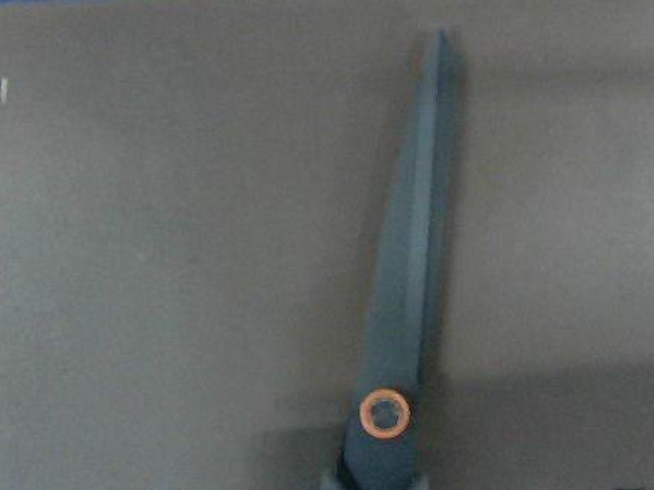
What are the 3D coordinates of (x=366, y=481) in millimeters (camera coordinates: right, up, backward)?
(9, -52, -152)

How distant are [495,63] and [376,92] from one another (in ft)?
0.09

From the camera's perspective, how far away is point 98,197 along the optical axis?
0.518 ft

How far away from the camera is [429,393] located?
15.7 centimetres

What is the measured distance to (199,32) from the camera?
153 millimetres

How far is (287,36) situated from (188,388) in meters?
0.08

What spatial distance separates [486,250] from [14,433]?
0.386ft

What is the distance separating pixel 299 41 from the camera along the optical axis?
152 mm

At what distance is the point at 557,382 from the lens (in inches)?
6.10

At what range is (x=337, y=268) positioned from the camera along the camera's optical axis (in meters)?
0.16

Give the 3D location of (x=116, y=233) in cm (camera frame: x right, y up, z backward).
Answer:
(-4.8, 0.3, -15.9)

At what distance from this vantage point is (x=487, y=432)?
15.7cm

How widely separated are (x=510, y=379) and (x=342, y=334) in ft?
0.13

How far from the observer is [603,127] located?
0.15m

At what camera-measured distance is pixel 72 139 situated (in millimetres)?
157

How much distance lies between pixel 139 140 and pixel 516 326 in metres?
0.09

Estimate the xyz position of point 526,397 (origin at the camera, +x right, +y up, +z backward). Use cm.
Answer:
(4.5, -3.4, -15.6)

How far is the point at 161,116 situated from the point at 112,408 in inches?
2.68
